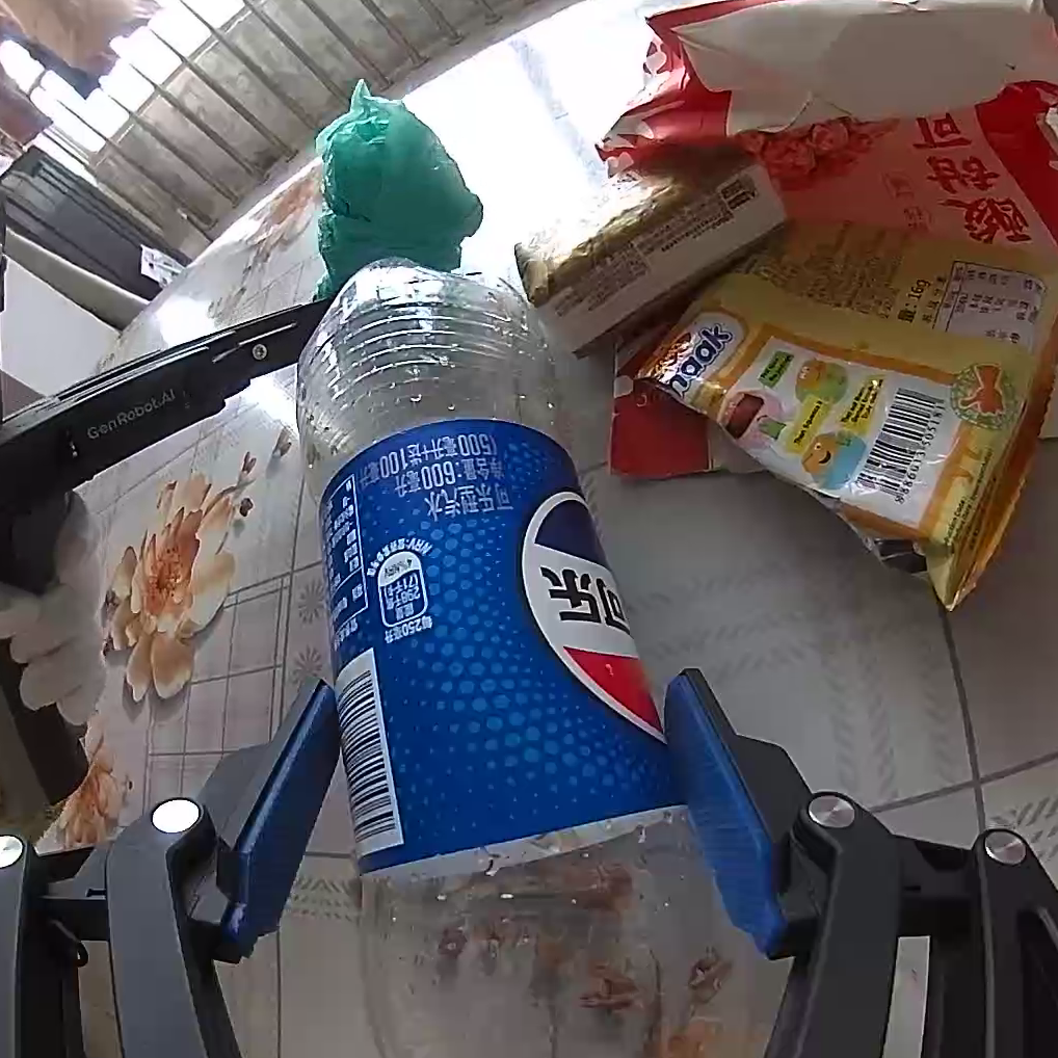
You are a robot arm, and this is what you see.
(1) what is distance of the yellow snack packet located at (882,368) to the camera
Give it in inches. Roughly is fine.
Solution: 5 in
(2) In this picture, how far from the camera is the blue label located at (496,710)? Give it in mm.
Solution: 93 mm
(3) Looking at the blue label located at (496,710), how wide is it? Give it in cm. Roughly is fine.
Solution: 5 cm
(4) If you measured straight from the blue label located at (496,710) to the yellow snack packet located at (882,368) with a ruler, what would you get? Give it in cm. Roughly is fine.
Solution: 11 cm
